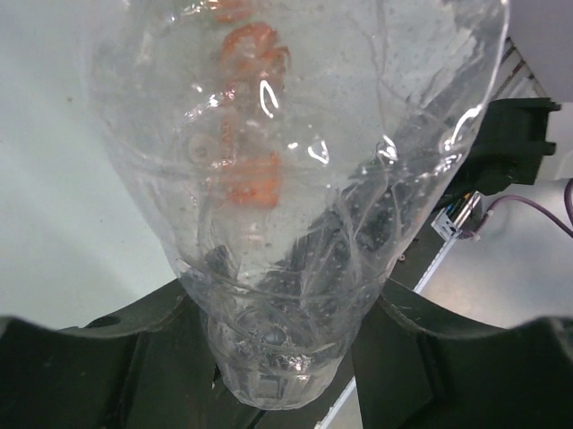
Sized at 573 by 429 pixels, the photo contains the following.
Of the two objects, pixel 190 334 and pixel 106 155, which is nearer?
pixel 190 334

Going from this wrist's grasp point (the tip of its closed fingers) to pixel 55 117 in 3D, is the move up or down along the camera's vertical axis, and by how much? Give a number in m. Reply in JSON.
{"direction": "up", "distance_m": 0.107}

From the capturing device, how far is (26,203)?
0.293 meters

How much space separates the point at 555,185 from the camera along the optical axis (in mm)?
580

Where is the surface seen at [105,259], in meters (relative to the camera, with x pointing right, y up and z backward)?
(-0.165, -0.038, -0.311)

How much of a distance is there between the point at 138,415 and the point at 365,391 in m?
0.069

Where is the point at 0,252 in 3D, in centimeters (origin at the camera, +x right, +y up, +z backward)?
(-23.5, -2.9, -28.2)

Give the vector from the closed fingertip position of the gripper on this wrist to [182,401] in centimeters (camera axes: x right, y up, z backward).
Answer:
(-2.5, -2.9, 6.2)

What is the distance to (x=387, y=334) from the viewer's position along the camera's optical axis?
84 millimetres

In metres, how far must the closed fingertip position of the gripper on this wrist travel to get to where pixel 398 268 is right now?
0.316

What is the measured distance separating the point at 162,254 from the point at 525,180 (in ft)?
1.239

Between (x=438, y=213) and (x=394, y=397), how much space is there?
43.2cm

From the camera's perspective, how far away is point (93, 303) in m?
0.303

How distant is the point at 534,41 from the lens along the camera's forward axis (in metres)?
0.566

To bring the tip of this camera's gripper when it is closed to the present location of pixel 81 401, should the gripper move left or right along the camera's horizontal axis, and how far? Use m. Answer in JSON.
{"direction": "left", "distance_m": 0.029}

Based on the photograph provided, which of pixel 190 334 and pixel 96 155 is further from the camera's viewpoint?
pixel 96 155

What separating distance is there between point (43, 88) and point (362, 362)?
352mm

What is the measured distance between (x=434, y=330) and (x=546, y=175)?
0.370 m

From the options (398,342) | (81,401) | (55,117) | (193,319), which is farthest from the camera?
(55,117)

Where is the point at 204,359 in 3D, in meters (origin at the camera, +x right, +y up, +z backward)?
(-0.027, -0.046, -0.112)

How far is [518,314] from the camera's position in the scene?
50.8cm

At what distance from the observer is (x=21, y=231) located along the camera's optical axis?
289 mm

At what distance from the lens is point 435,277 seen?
1.490 feet

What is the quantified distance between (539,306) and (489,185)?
274mm

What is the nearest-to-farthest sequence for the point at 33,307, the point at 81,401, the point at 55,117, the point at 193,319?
1. the point at 81,401
2. the point at 193,319
3. the point at 33,307
4. the point at 55,117

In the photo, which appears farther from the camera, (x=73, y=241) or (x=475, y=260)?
(x=475, y=260)

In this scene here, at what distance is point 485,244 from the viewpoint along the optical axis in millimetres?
499
